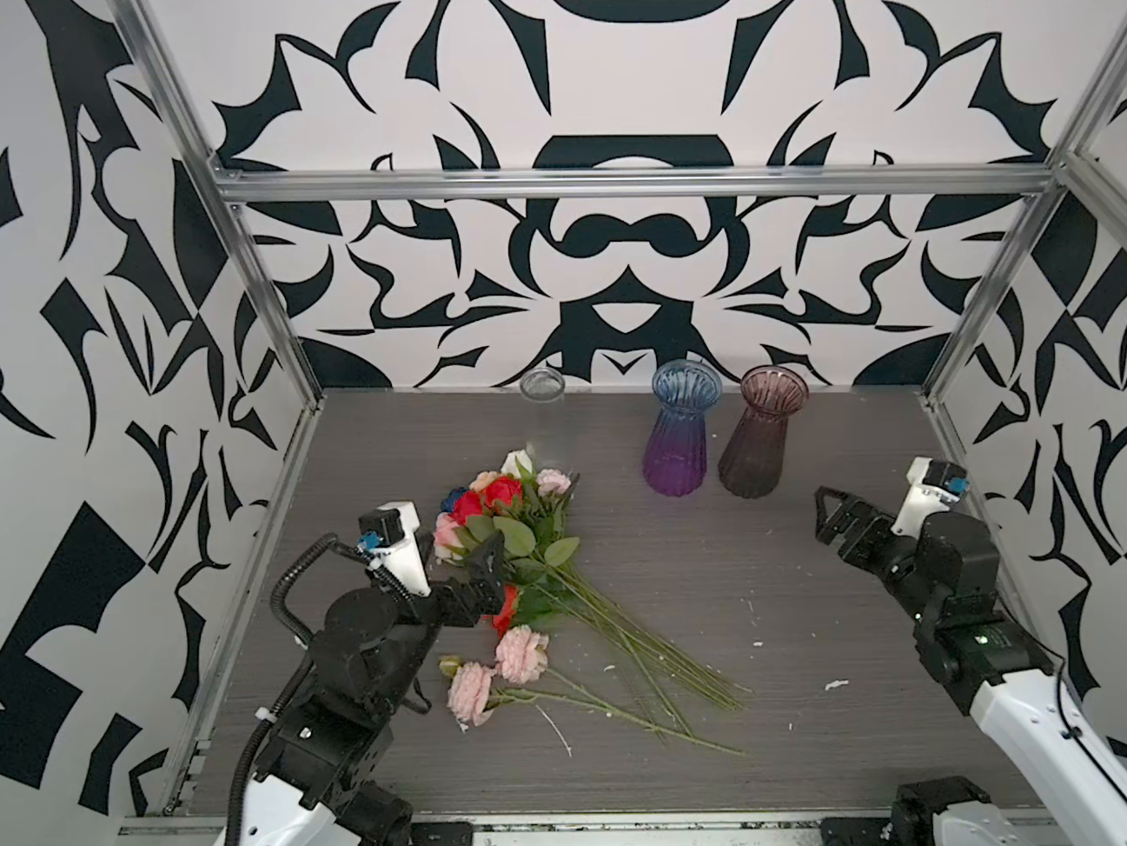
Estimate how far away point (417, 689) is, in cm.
67.0
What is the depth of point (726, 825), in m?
0.79
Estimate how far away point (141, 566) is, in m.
0.83
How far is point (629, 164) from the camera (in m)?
0.96
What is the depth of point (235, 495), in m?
1.04
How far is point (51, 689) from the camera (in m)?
0.70
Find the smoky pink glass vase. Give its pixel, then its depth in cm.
(770, 393), 99.8 cm
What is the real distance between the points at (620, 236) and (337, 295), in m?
0.49
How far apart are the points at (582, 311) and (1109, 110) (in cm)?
78.8
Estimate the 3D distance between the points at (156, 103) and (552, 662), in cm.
90.2
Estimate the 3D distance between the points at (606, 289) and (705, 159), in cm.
26.4
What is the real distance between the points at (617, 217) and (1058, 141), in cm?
62.9
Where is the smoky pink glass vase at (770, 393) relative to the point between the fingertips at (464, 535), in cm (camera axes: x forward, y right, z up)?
26.2, 41.1, 18.4
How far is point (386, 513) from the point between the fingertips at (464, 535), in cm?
12.9
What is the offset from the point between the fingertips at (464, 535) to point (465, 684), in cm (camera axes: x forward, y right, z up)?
9.1, -1.7, -19.9
